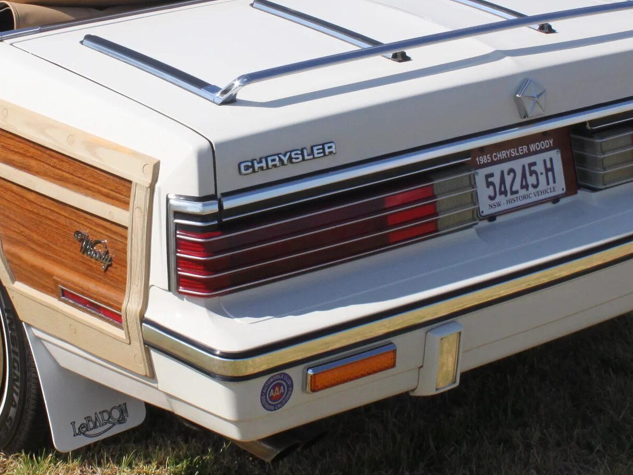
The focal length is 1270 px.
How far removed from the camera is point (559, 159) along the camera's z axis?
10.2 ft

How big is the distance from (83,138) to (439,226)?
0.82 m

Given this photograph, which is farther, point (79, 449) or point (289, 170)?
point (79, 449)

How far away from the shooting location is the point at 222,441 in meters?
3.41

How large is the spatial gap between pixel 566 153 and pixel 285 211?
85cm

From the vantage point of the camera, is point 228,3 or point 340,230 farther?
point 228,3

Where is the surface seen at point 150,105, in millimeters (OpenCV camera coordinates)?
(-353, -282, 2675)

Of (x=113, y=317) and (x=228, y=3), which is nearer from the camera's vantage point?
(x=113, y=317)

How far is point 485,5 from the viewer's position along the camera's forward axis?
11.3ft

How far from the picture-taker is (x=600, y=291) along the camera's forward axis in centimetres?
305

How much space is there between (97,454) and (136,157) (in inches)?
42.1

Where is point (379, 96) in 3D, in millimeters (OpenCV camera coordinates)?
(137, -308, 2768)

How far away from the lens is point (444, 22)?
10.7 ft

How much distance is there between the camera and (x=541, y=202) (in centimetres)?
308

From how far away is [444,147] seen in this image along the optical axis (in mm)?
2846

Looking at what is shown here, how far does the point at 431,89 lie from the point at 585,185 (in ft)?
1.83

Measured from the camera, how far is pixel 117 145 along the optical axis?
2.62 metres

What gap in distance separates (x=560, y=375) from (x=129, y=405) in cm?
132

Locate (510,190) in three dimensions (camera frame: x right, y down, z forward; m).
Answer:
(0.45, -0.11, 3.01)

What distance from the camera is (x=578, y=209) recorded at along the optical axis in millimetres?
3118

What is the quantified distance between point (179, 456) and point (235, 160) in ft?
3.58
